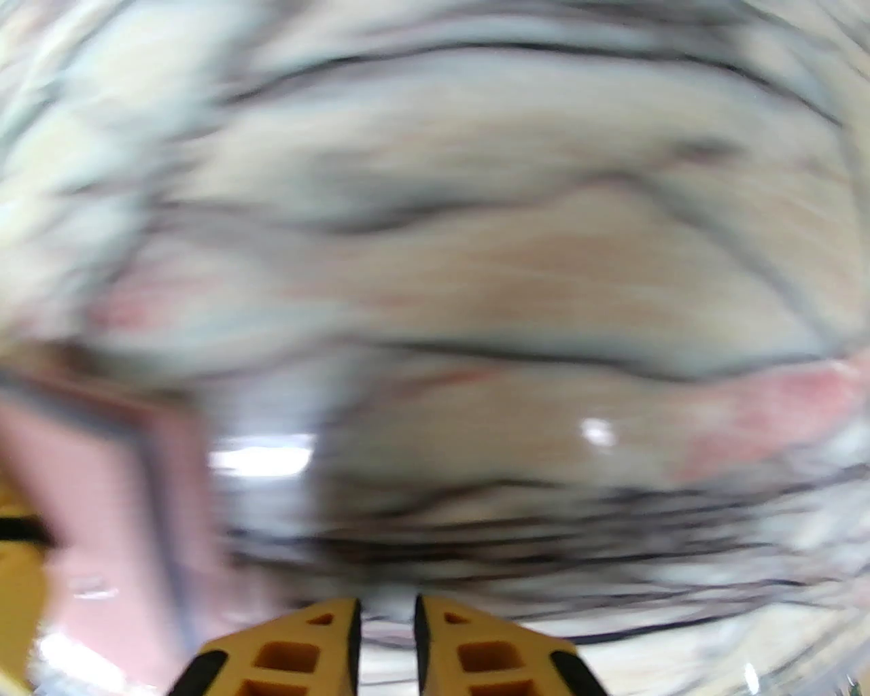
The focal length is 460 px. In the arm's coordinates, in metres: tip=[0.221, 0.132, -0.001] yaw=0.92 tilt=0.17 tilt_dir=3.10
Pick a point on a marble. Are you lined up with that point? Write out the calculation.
Marble: pixel (503, 293)
Where the gripper would land: (402, 576)
Error right in the picture ≈ 0.015 m
Error up in the picture ≈ 0.061 m
Picture right, in the arm's axes = (cos(yaw), sin(yaw)) = (cos(0.92), sin(0.92)) = (0.606, 0.796)
Picture up, in the arm's axes = (-sin(yaw), cos(yaw)) = (-0.796, 0.606)
Move = error right × picture right + error up × picture up = 0.015 × (0.606, 0.796) + 0.061 × (-0.796, 0.606) = (-0.039, 0.049) m
Target = tip + move = (0.221, 0.132) + (-0.039, 0.049) = (0.182, 0.181) m
Length of the move = √((-0.039)² + 0.049²) = 0.063 m
Lined up (within 0.02 m)? 0.063 ≥ 0.02, so no
